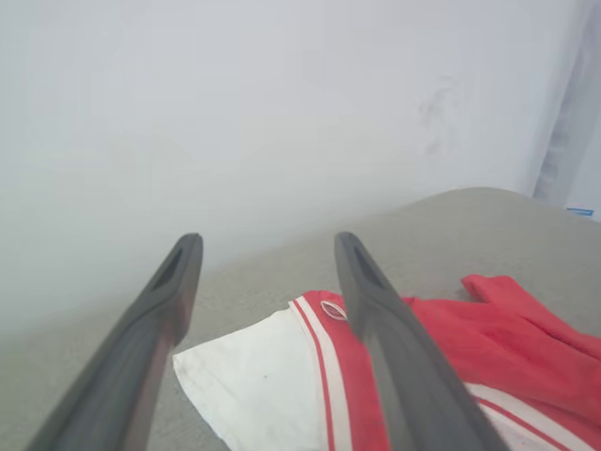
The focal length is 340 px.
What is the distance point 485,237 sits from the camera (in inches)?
18.50

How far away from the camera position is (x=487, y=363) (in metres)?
0.24

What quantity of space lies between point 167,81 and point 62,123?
14.1 cm

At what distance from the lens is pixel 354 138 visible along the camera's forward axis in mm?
601

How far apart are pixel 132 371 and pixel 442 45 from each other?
0.71 meters

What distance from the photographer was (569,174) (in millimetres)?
988

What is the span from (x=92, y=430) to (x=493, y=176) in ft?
3.06

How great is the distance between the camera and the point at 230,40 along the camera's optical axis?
0.45m

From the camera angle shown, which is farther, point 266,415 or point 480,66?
point 480,66

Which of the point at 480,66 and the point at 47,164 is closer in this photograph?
the point at 47,164

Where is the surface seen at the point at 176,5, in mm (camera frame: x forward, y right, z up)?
(399, -156, 276)

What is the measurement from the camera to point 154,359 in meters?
0.07

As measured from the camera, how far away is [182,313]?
0.08 m

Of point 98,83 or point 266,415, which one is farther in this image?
point 98,83

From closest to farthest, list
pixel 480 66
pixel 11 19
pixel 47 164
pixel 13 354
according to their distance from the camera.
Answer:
pixel 13 354, pixel 11 19, pixel 47 164, pixel 480 66

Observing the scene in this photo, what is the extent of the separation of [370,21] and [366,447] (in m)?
0.56

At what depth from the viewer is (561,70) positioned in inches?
30.77

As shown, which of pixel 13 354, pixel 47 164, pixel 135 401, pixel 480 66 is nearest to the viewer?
pixel 135 401

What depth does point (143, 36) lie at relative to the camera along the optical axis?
397mm

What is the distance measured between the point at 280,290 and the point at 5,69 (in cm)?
40.3

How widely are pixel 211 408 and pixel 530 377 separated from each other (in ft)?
0.74

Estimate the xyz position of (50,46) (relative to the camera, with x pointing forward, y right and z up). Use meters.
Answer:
(0.358, -0.290, 0.209)

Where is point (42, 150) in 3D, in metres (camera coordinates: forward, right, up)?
(0.396, -0.327, 0.094)
